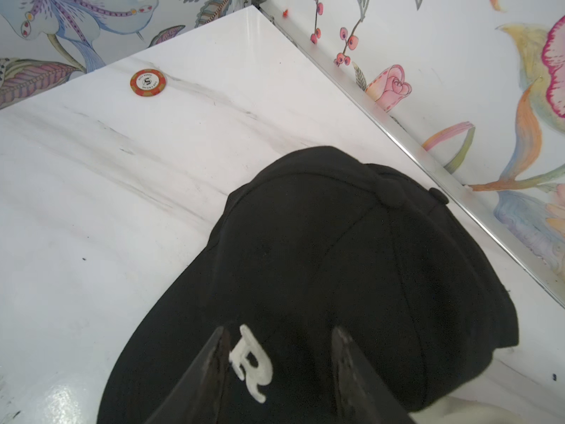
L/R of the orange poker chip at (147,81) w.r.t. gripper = left
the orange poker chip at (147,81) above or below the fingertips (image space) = above
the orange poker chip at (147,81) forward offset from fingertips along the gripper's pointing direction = 259 millimetres
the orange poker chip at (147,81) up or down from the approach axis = up
